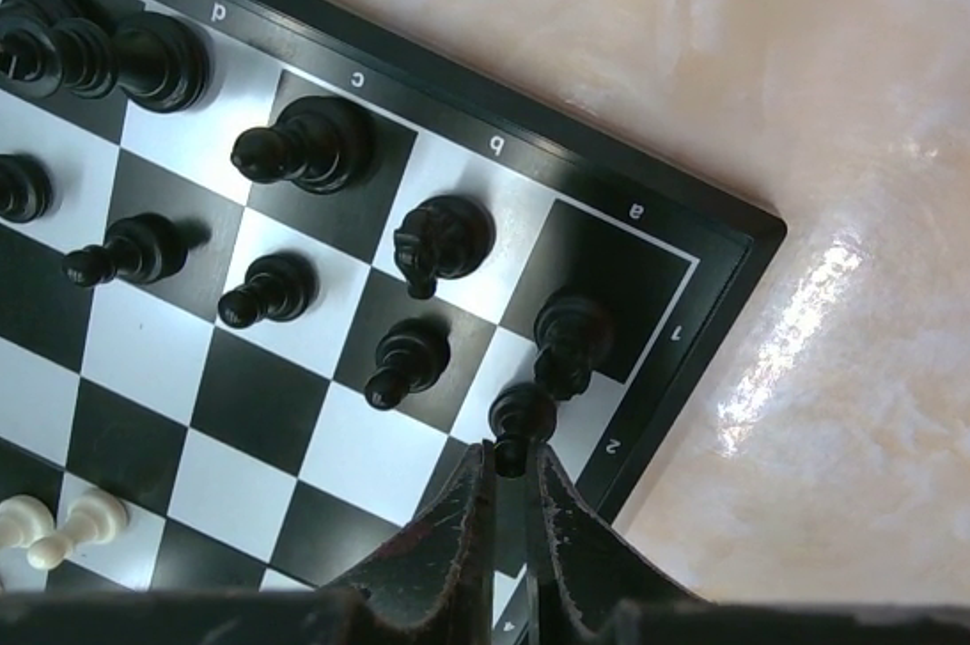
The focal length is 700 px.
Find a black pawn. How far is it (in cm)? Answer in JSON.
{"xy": [277, 291], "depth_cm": 15.3}
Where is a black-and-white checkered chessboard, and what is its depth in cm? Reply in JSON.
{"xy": [258, 474], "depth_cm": 18.4}
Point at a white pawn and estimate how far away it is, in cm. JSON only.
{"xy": [96, 518], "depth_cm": 19.0}
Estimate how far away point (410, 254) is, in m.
0.123
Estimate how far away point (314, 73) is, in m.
0.144
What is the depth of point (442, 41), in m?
0.153
